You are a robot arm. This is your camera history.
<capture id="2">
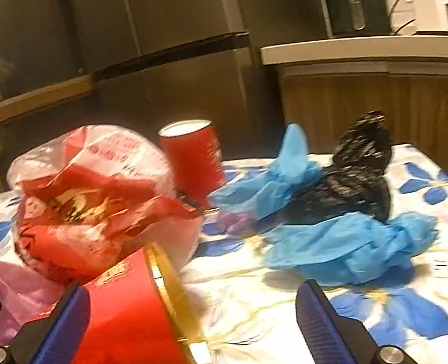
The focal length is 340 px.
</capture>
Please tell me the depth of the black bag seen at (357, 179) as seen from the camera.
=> 24.9 cm
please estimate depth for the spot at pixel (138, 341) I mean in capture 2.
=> 12.6 cm
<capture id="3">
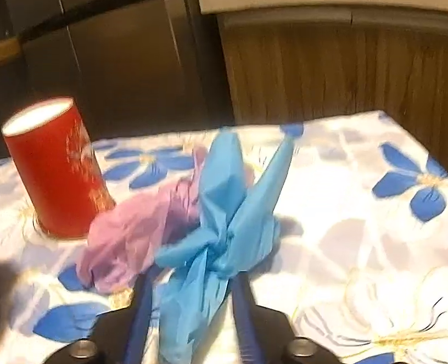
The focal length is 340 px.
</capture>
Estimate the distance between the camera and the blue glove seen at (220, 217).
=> 15.8 cm
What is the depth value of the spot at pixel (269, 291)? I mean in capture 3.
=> 16.1 cm
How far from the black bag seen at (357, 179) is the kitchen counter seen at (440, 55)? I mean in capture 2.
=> 61.0 cm
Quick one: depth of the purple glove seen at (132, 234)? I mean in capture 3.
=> 16.7 cm
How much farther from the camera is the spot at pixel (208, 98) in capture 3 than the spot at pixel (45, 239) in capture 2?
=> 64.2 cm
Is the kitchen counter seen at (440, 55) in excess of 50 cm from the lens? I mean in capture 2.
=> yes
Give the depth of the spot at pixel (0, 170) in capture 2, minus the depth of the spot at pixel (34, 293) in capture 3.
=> 89.1 cm
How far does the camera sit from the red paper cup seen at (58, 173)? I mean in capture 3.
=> 18.9 cm
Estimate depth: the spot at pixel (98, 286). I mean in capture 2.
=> 14.4 cm
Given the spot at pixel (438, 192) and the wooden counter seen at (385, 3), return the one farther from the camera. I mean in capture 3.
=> the wooden counter seen at (385, 3)
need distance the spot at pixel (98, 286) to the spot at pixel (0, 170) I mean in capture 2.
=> 119.5 cm
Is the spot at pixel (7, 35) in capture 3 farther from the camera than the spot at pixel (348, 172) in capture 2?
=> yes
